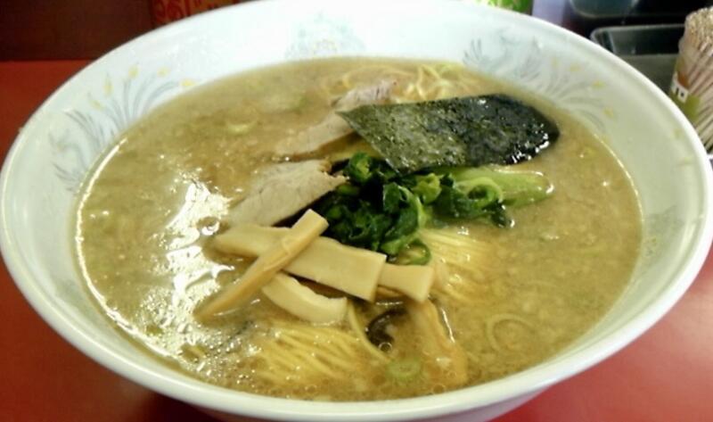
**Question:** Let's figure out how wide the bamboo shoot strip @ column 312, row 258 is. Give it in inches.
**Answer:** Maybe 0.5in.

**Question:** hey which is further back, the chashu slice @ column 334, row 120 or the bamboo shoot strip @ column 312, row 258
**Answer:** The chashu slice is further.

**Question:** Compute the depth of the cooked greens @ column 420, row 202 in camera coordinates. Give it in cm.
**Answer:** 35.3cm, roughly.

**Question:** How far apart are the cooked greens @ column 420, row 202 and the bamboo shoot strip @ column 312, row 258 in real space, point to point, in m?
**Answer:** approx 0.041m

